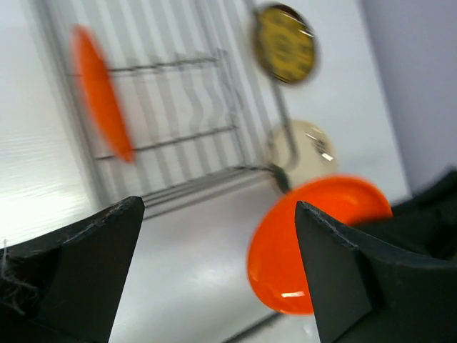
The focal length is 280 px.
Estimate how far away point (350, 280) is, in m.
0.082
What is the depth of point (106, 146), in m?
0.371
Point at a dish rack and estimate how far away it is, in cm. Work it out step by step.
Pixel: (202, 108)
Opposite edges: (71, 116), (254, 60)
Size in the image = √((254 − 71)² + (116 − 60)²) = 191 px
True size ≈ 30.5 cm
Distance = focal length × true size ÷ size in the image = 280 × 30.5 ÷ 191 = 44.7 cm
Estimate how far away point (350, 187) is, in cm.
26.0
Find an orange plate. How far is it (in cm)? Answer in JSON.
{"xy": [348, 198], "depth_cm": 26.7}
